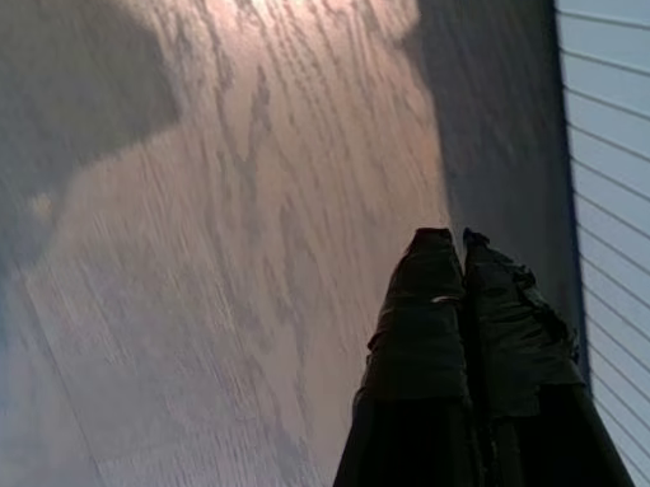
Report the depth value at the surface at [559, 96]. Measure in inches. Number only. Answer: 22.9
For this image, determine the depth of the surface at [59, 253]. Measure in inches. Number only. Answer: 22.1
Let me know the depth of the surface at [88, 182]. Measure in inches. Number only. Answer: 21.6
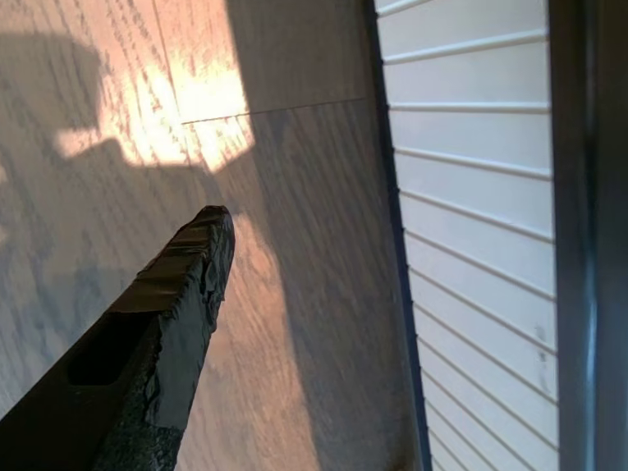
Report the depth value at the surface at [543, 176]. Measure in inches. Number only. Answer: 6.1
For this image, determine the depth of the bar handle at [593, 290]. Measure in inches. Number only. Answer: 4.9
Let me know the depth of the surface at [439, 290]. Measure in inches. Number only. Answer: 9.7
